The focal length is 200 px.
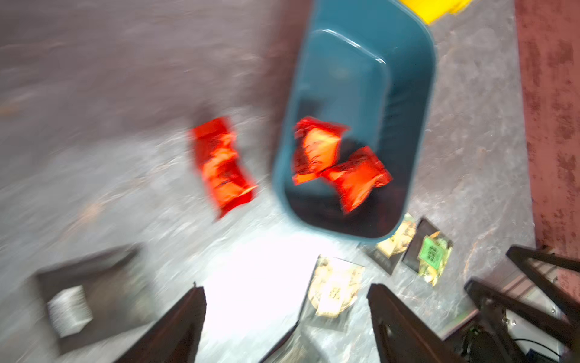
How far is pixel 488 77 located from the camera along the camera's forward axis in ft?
1.222

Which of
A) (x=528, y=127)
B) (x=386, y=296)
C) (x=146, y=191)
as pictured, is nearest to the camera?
(x=386, y=296)

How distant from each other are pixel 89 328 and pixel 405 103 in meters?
0.421

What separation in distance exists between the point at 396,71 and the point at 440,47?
127mm

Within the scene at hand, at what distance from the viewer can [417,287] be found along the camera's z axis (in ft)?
1.114

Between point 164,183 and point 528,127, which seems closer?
point 164,183

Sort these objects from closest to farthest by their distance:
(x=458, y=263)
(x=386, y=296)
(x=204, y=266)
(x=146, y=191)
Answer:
(x=386, y=296) < (x=146, y=191) < (x=204, y=266) < (x=458, y=263)

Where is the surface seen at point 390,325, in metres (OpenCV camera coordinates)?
(0.039, 0.052, 0.078)

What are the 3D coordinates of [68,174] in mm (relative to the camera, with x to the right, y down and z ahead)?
(-203, -5, 189)

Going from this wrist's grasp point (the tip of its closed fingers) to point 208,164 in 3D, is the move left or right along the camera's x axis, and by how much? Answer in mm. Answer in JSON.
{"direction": "left", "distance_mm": 73}

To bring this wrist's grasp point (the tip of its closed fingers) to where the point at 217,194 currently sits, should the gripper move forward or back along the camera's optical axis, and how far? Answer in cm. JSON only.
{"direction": "forward", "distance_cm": 10.2}

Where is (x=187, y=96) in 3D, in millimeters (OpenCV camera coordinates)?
(-107, -84, 217)

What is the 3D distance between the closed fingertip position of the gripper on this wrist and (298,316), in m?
0.213

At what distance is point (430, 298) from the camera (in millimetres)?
351

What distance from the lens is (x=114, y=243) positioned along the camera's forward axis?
202 mm

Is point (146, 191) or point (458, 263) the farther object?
point (458, 263)

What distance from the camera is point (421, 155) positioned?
329 mm

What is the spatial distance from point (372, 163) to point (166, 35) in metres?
0.258

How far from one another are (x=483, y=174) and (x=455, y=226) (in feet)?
0.367

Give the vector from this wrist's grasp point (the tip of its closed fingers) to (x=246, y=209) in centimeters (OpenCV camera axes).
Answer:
(-4.9, -1.8, 14.7)

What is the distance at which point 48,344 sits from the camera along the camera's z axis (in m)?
0.189

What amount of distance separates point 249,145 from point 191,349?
18.8 centimetres

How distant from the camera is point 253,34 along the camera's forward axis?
0.235 meters

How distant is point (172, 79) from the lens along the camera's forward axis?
0.212 meters

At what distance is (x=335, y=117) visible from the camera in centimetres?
27.1

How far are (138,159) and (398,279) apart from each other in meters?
0.387

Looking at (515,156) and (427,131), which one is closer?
(427,131)
